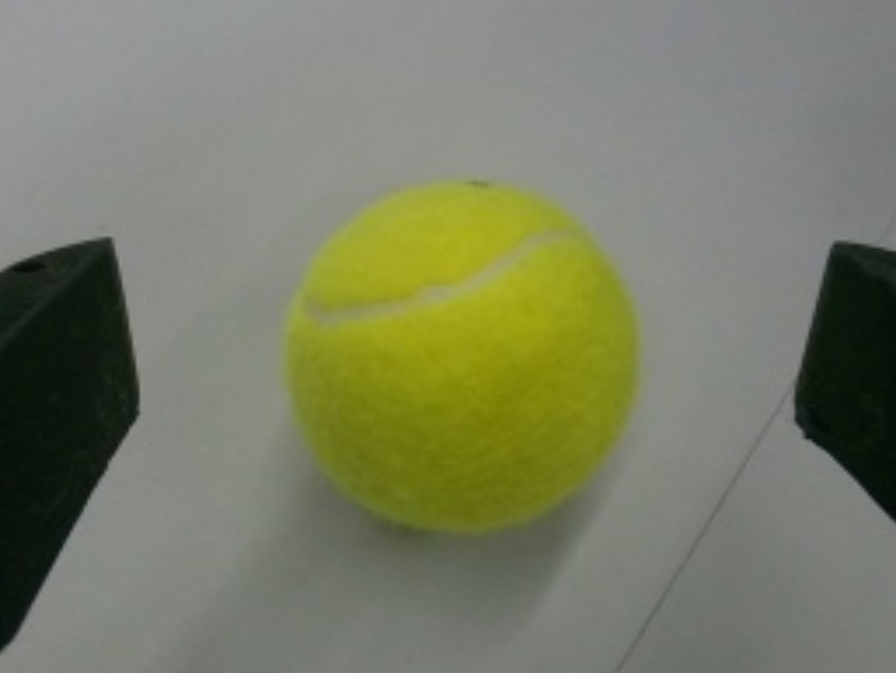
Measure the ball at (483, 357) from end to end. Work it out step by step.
Actual size ≈ 6.1 cm
Endpoints: (287, 357), (636, 357)
Size in the image = 636 - 287 = 349 px
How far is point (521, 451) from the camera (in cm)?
12.1
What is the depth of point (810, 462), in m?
0.182
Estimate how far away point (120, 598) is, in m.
0.155
